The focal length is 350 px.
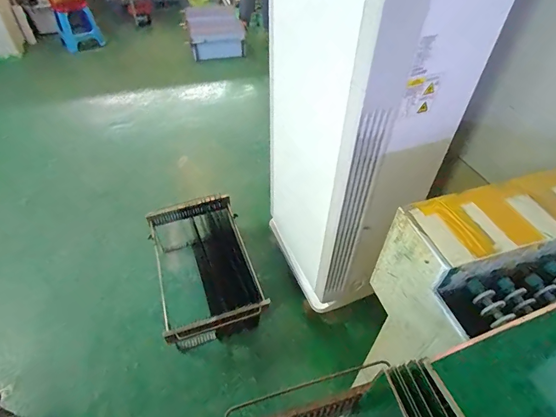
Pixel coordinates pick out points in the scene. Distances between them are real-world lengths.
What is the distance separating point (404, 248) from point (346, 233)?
53.3cm

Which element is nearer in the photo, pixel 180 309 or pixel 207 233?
pixel 180 309

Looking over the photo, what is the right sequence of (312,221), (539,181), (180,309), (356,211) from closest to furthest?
(539,181), (356,211), (180,309), (312,221)

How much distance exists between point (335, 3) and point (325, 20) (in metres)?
0.069

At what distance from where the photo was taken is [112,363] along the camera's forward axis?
62.17 inches

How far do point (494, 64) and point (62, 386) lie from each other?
203.9cm

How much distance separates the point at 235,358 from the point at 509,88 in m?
1.476

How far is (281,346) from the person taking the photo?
160.4cm

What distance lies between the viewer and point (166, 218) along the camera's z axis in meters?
1.868

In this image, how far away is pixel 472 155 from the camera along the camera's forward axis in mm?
1188

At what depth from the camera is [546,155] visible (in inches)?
39.07

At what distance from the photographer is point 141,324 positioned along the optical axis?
1.688 m

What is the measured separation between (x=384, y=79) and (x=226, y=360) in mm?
1357

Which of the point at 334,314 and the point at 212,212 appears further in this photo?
the point at 212,212

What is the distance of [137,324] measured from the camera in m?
1.693

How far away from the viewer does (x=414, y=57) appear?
784 millimetres

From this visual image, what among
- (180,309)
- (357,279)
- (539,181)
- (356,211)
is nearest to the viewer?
(539,181)

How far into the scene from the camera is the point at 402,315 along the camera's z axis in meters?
0.727

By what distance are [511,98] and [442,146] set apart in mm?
232

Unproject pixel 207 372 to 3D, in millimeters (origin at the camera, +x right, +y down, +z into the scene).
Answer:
(-315, 730, 1569)

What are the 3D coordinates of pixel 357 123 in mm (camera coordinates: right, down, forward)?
(204, -220, 889)

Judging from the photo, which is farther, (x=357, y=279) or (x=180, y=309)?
(x=180, y=309)

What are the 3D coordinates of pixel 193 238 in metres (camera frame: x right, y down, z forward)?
(-0.482, 0.167, 1.975)
